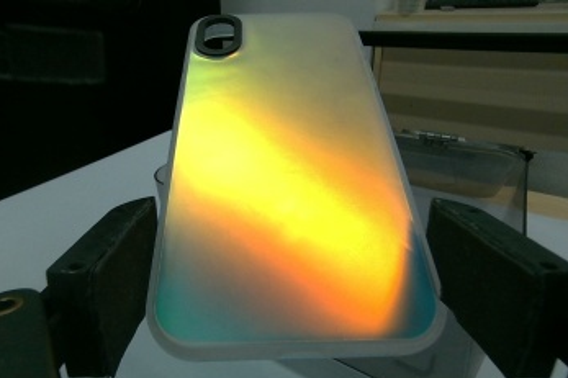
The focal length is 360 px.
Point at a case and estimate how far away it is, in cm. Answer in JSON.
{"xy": [293, 277], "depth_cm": 8.7}
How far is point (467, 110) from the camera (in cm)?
125.8
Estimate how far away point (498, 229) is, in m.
0.077
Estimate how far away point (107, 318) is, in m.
0.067
